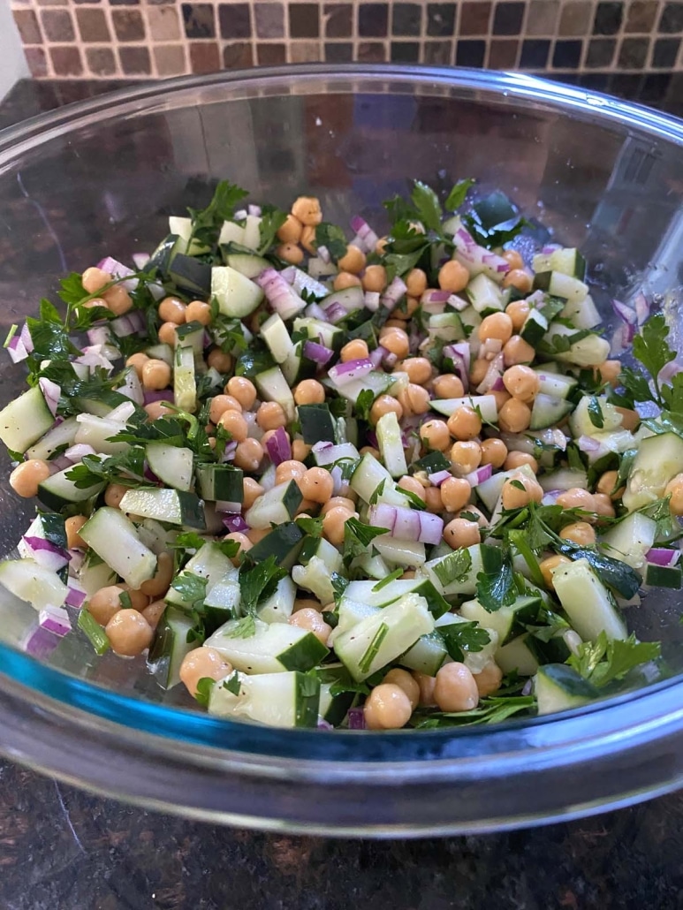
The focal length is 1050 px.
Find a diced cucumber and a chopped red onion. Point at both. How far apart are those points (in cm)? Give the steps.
Diced cucumber: pixel (269, 648), depth ≈ 22.5 cm
Chopped red onion: pixel (279, 294), depth ≈ 32.4 cm
Offset across the image ≈ 9.1 cm
Depth offset = 32.4 − 22.5 = 9.9 cm
Total distance = √(offset across the image² + depth offset²) = √(9.1² + 9.9²) = 13.4 cm
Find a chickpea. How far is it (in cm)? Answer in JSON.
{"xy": [203, 667], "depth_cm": 22.3}
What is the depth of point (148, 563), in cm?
25.4
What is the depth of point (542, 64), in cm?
41.7
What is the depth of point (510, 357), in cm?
31.5
